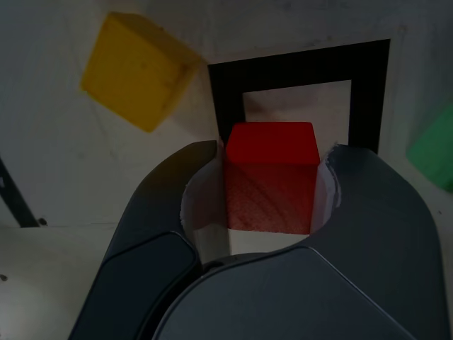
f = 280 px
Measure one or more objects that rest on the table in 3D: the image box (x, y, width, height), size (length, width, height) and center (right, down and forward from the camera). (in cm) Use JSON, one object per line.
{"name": "yellow cube", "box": [81, 13, 121, 119], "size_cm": [4.2, 3.9, 4.1], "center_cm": [-4.0, -5.2, 14.4]}

